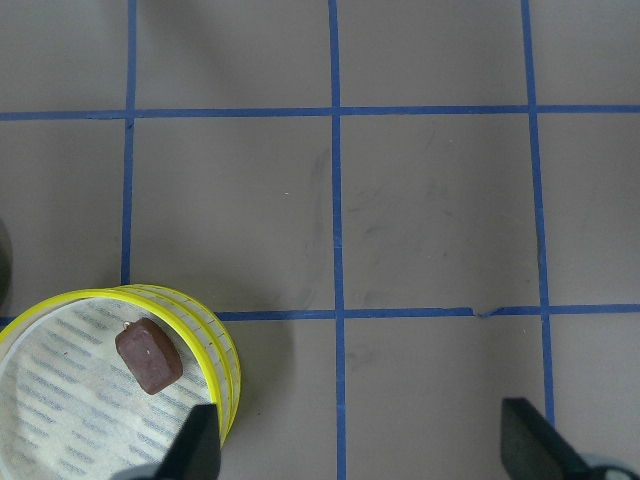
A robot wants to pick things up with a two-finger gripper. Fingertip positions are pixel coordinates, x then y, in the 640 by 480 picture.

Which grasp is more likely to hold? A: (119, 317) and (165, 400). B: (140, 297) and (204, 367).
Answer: A

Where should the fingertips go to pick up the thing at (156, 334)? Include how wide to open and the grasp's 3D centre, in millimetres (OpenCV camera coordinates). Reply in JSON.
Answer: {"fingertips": [[114, 323], [183, 389]], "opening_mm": 89, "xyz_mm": [-162, 109, 433]}

